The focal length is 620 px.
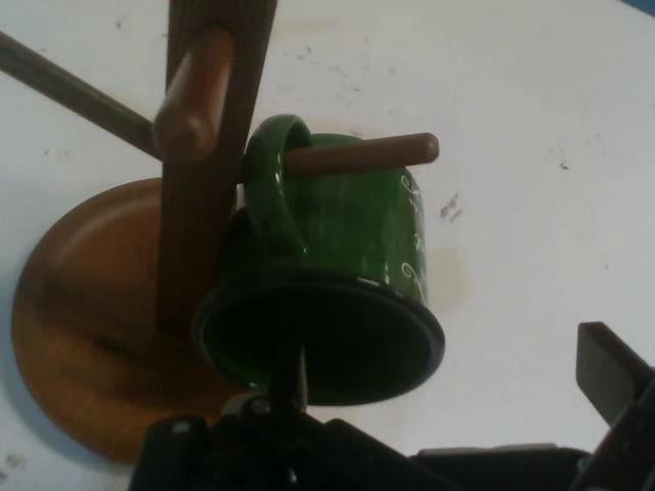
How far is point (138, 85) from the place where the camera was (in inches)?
15.02

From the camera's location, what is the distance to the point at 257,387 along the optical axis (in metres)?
0.242

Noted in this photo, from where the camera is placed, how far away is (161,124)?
0.094 meters

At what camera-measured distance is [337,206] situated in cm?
20.9

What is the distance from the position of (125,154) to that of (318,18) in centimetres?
18.3

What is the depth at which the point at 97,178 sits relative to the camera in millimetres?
343

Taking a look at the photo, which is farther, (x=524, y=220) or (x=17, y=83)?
(x=524, y=220)

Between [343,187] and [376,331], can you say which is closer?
[343,187]

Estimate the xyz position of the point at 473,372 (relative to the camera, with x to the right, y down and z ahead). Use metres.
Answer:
(0.080, 0.071, 0.343)

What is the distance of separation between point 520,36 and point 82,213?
367 millimetres

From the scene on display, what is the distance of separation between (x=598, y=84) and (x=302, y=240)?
1.286 ft

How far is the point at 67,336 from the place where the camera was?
0.926 ft

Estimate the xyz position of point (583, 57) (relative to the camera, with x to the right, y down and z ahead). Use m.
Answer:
(0.207, -0.152, 0.507)

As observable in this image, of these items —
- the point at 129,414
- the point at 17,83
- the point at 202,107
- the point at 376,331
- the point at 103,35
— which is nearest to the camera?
the point at 202,107

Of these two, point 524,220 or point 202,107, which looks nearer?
point 202,107

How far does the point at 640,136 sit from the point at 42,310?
43.0 centimetres

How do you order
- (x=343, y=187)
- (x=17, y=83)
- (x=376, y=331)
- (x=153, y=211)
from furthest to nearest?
(x=17, y=83) > (x=153, y=211) > (x=376, y=331) > (x=343, y=187)

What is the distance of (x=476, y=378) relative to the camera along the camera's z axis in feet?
1.122

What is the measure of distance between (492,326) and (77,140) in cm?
26.0

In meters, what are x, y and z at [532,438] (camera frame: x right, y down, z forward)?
(0.109, 0.103, 0.333)

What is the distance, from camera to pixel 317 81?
420 mm

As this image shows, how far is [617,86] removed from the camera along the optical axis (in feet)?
1.640

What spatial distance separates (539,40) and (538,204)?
16.4 cm
